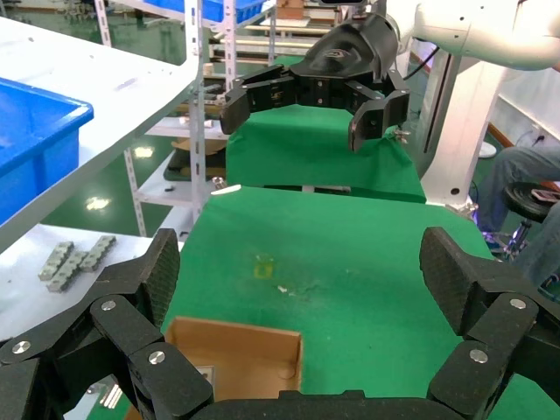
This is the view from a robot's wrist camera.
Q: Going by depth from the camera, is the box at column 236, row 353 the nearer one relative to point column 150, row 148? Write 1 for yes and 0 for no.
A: 1
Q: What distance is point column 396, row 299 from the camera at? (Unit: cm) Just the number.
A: 63.5
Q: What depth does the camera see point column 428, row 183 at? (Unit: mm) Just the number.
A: 1953
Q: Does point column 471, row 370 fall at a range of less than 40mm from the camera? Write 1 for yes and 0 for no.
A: 0
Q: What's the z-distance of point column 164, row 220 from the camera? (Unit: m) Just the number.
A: 2.081
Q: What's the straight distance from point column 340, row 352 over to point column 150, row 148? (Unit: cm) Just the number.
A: 256.2
